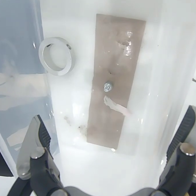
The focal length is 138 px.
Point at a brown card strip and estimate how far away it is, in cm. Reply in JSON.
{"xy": [117, 47], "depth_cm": 17.5}
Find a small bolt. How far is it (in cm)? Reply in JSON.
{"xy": [108, 87], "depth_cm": 20.4}
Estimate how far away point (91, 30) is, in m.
0.169
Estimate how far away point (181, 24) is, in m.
0.151
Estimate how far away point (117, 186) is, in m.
0.339
